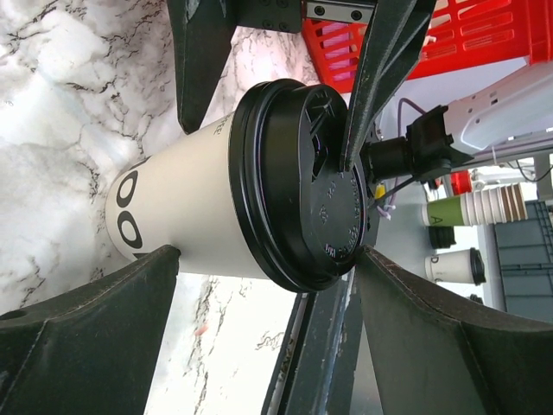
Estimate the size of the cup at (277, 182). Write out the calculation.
Real size ≈ 10.9 cm
Opposite edges: (146, 159), (366, 198)
Size in pixels = √((366 - 146)² + (198 - 159)²) = 223 px
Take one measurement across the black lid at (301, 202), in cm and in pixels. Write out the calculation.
Real size ≈ 8.0 cm
Opposite edges: (274, 81), (321, 289)
Size in pixels = √((321 - 274)² + (289 - 81)²) = 213 px
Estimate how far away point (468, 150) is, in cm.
44.5
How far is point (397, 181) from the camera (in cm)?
67.9
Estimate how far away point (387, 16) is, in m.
0.125
